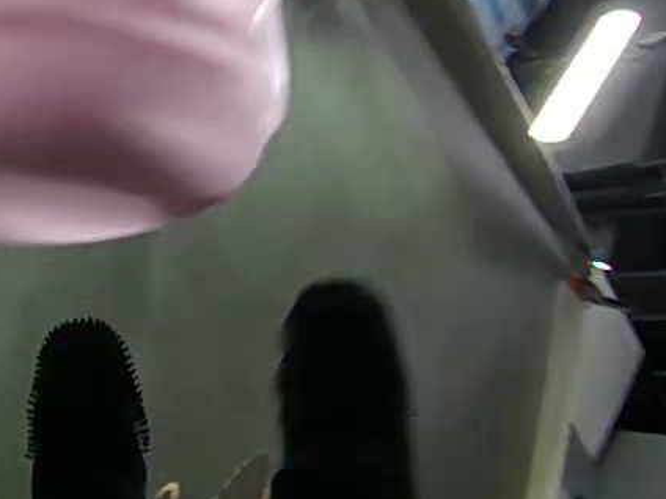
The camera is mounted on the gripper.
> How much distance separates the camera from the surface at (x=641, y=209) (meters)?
3.60
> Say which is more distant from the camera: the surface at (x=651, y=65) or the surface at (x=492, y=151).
surface at (x=651, y=65)
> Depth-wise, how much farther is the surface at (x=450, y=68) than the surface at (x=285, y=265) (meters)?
0.42
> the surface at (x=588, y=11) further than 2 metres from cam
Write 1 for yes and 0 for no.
1
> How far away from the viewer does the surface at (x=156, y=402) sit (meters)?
0.77
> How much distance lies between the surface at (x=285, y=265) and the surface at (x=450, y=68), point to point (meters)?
0.56
